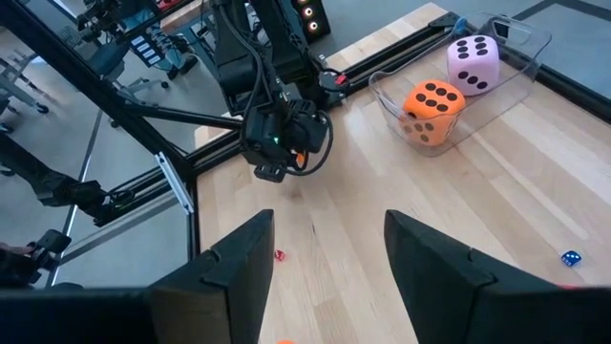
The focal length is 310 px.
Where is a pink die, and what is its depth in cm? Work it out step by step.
Position in the image: (474, 65)
Opposite edges: (472, 36), (475, 95)
Apparent span = sqrt((475 - 472)^2 + (95 - 36)^2) = 59 px
True span ≈ 10.6 cm
Depth = focal length * true span / apparent span = 310 * 10.6 / 59 = 55.7 cm
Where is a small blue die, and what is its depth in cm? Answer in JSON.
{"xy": [571, 257], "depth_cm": 37.7}
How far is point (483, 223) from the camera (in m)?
0.449
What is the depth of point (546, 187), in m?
0.444
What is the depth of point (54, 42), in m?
0.500
